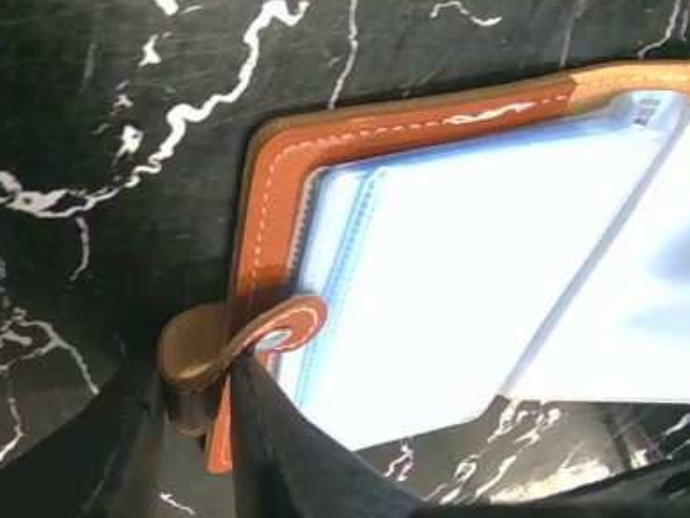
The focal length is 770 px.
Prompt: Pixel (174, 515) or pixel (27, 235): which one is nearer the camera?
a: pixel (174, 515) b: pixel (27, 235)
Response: b

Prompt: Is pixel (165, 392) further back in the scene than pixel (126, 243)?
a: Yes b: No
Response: a

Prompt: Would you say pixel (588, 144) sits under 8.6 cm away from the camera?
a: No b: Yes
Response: a

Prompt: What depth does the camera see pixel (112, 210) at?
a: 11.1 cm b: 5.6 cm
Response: a

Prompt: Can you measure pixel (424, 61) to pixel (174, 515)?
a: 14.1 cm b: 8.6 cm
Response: a

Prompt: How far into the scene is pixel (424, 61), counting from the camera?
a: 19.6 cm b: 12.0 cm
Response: b

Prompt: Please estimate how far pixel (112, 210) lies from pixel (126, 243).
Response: 0.8 cm

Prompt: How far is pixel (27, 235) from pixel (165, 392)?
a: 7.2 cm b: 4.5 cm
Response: b

